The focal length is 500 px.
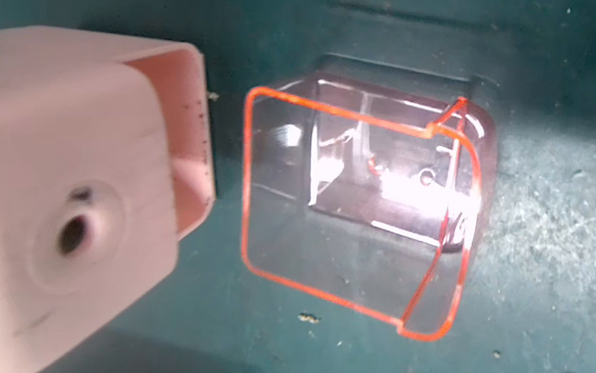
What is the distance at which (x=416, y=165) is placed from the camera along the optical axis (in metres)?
0.15

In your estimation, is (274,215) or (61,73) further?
(274,215)

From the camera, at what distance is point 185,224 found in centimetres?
17.7

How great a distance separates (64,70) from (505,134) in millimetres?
107

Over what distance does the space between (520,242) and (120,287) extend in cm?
10.5

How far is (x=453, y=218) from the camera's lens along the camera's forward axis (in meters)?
0.15

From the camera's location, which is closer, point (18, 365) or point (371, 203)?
point (18, 365)

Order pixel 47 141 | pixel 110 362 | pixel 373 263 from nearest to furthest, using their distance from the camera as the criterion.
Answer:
pixel 47 141 < pixel 373 263 < pixel 110 362

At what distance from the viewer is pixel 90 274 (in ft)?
0.43

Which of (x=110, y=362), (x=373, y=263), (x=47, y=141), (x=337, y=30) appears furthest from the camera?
(x=110, y=362)

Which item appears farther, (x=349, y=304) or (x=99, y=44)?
(x=349, y=304)

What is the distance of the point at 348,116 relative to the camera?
0.15 metres

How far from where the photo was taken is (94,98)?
12.4cm

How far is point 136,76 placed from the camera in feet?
0.44

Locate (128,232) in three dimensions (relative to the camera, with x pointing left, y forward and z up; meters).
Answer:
(0.036, 0.136, -0.009)

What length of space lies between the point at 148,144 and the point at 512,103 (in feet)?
0.30

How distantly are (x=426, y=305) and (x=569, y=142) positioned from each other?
0.07 metres

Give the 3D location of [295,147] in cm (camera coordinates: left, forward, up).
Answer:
(-0.1, 16.7, 1.2)

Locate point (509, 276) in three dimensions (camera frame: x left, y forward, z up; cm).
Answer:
(-6.5, 14.9, -2.7)

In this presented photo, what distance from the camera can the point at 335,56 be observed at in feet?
0.49

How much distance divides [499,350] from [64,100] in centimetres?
13.6

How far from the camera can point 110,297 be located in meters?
0.14
